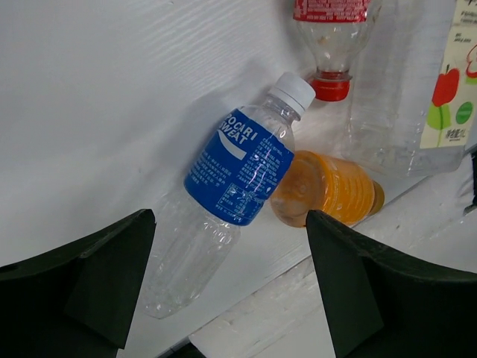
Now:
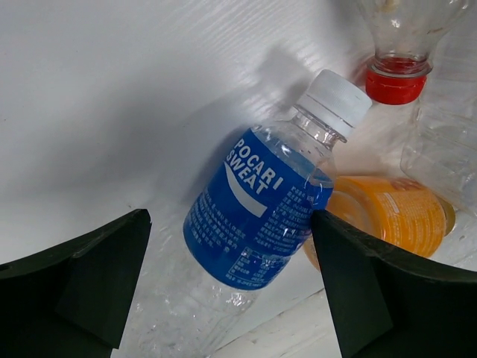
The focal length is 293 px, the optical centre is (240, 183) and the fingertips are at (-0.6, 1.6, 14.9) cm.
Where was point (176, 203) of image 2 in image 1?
[175, 171]
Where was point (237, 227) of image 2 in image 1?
[225, 168]
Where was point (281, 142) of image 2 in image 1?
[257, 114]
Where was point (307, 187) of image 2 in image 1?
[274, 140]
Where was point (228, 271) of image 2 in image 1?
[217, 202]
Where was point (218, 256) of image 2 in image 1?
[211, 190]
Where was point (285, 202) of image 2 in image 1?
[259, 149]
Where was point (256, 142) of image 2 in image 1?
[240, 114]
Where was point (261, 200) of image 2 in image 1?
[242, 147]
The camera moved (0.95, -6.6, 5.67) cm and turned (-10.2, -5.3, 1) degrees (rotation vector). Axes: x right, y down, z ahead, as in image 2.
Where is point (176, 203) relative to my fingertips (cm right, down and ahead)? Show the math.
In image 1: (175, 171)
Lens distortion: small
Without the rotation = (175, 171) rotated by (10.2, 5.3, -1) degrees = (201, 119)
Disparity in y = 119 - 203 = -84 px
Pixels from centre = 119 - 183 = -64 px
Depth = (focal length × move down - pixels from centre × move ahead) / disparity = (293 × (-6.6) - (-64) × 5.67) / (-84) = (-1933.8 - (-362.88)) / (-84) = -1570.92 / (-84) = 18.7 cm
Right of the camera = (x - centre x) × depth / focal length = (176 - 240) × 18.7 / 293 = -4.1 cm
Down from the camera = (y - centre y) × depth / focal length = (203 - 183) × 18.7 / 293 = 1.3 cm
Offset = (right, down, depth) - fingertips = (-4.1, 1.3, 18.7) - (-0.6, 1.6, 14.9) = (-3.5, -0.3, 3.8) cm
Between the fingers? no
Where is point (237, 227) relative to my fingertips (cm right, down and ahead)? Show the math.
In image 1: (225, 168)
Lens distortion: small
Without the rotation = (225, 168) rotated by (10.2, 5.3, -1) degrees = (251, 115)
Disparity in y = 115 - 227 = -112 px
Pixels from centre = 115 - 183 = -68 px
Depth = (focal length × move down - pixels from centre × move ahead) / disparity = (293 × (-6.6) - (-68) × 5.67) / (-112) = (-1933.8 - (-385.56)) / (-112) = -1548.24 / (-112) = 13.8 cm
Right of the camera = (x - centre x) × depth / focal length = (237 - 240) × 13.8 / 293 = -0.1 cm
Down from the camera = (y - centre y) × depth / focal length = (227 - 183) × 13.8 / 293 = 2.1 cm
Offset = (right, down, depth) - fingertips = (-0.1, 2.1, 13.8) - (-0.6, 1.6, 14.9) = (0.5, 0.5, -1.1) cm
Between the fingers? yes
